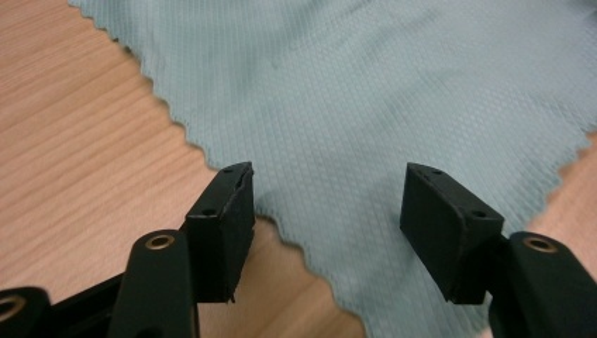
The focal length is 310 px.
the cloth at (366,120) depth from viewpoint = 12.9 cm.
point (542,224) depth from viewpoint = 10.7 cm.
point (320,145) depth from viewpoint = 12.3 cm.
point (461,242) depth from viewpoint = 6.6 cm.
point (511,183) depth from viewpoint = 11.5 cm.
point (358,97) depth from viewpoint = 13.5 cm.
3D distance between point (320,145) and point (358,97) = 3.0 cm.
